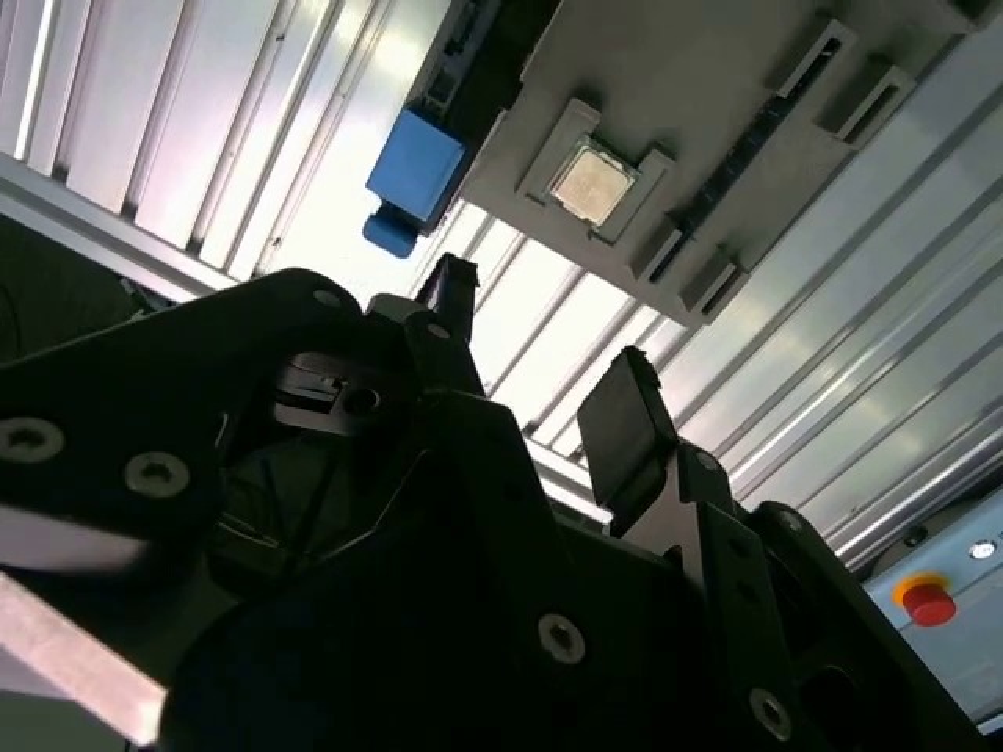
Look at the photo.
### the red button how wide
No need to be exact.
0.03 m

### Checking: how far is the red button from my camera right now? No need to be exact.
0.41 m

